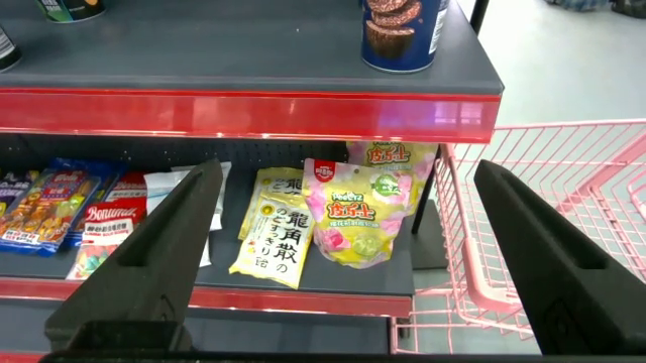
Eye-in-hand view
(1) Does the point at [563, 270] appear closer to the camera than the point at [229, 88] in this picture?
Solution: yes
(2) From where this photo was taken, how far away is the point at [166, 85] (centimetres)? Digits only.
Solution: 27.8
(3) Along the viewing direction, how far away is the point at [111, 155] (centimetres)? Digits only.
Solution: 78.0
